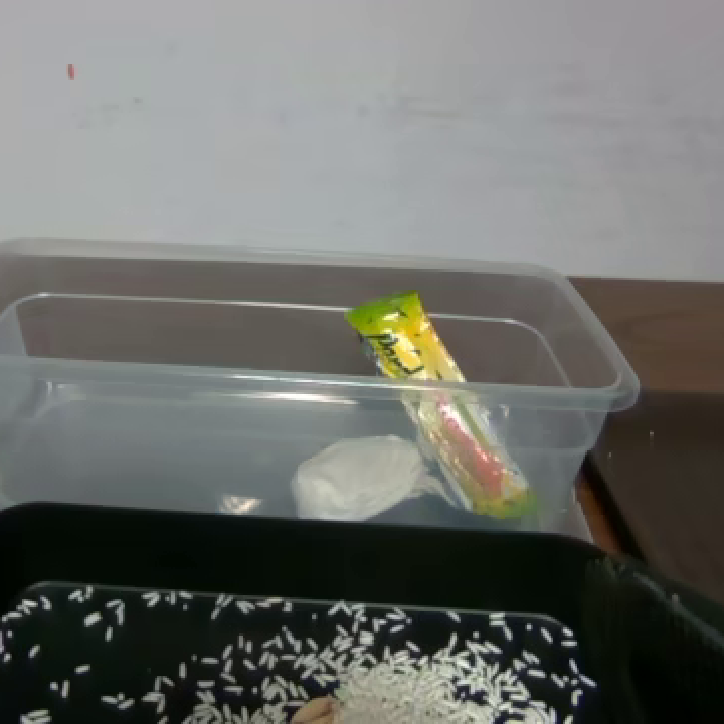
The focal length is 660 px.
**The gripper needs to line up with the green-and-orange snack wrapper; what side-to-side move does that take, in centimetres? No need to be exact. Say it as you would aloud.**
five centimetres to the right

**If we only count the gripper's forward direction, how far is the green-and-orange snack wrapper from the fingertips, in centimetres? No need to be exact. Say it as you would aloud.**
twenty-five centimetres

